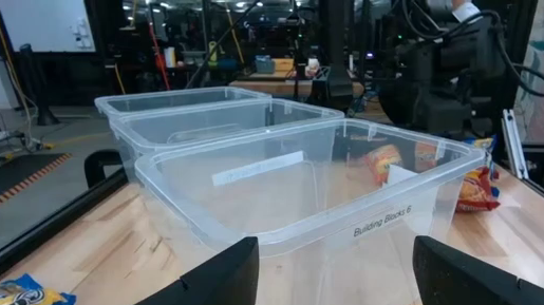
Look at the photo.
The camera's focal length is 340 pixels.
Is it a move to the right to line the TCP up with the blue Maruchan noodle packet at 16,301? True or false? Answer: false
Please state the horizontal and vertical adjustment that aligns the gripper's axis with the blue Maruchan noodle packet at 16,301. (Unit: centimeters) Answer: left by 25.0 cm / down by 12.5 cm
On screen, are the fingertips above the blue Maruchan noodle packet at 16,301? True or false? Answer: true
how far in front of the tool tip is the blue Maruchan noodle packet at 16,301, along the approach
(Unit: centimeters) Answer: 13.5 cm
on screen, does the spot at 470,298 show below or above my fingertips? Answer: below
